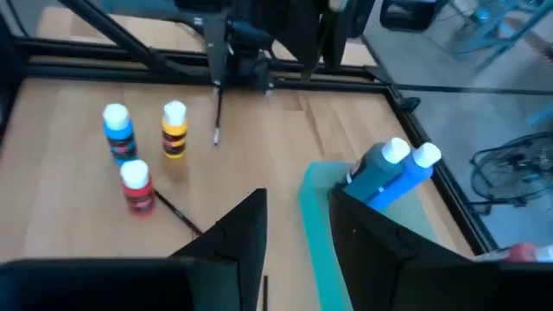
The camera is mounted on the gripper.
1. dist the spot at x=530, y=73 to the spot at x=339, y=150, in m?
3.976
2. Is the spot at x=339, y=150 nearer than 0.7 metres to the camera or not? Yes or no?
yes
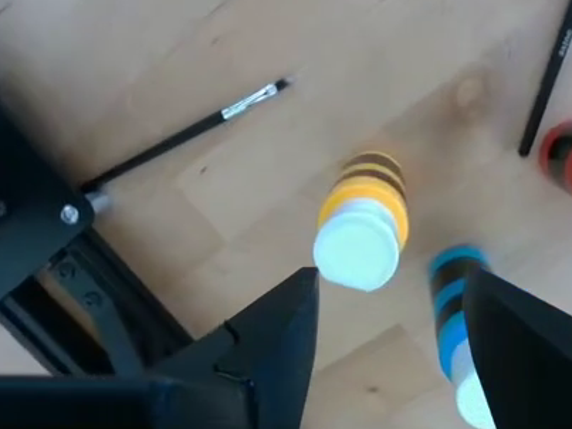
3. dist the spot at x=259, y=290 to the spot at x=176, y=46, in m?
0.136
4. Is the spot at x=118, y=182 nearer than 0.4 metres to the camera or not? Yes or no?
yes
